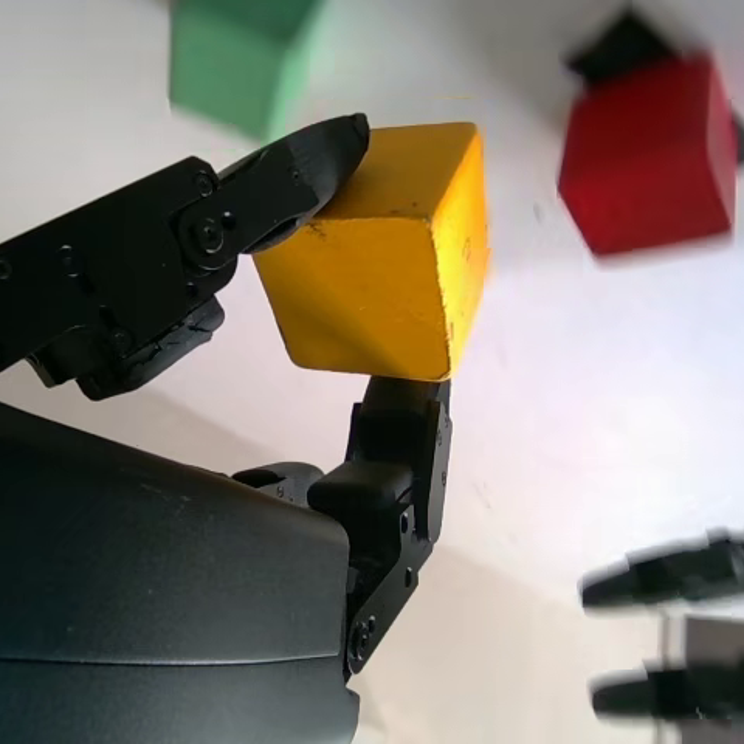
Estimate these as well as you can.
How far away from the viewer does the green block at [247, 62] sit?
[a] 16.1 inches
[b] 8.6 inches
b
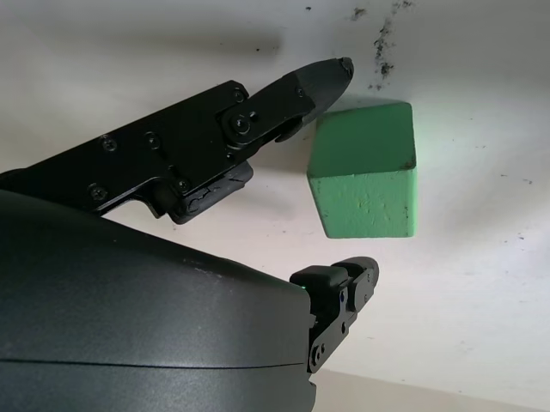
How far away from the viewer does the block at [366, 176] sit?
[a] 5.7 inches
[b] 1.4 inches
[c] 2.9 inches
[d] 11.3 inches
a
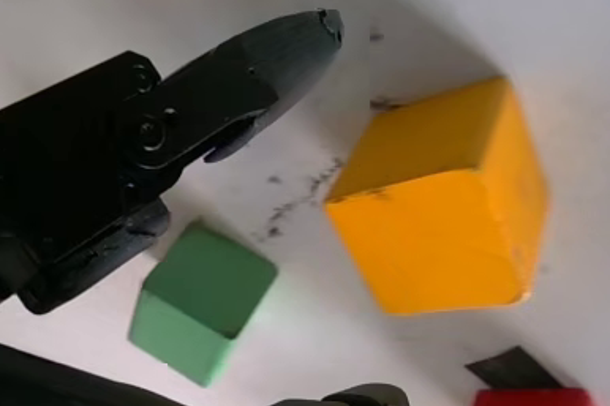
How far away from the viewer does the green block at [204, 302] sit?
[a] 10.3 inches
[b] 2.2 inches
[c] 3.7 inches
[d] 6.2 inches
a
